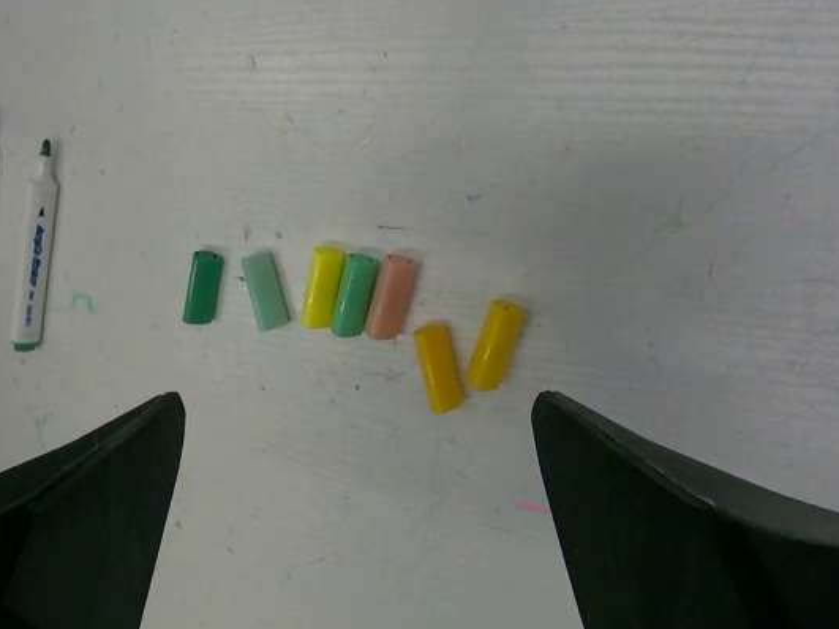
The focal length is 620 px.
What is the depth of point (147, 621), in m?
0.35
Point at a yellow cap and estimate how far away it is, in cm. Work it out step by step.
Position in the image: (506, 320)
Edges: (479, 389), (511, 303)
Span in the image = sqrt((511 - 479)**2 + (389 - 303)**2) = 92 px
Real span ~ 3.2 cm
Distance = focal length * real span / span in the image = 620 * 3.2 / 92 = 21.6 cm
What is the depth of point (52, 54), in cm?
27.5
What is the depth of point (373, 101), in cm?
21.9
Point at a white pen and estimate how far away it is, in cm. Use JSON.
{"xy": [43, 187], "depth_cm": 28.7}
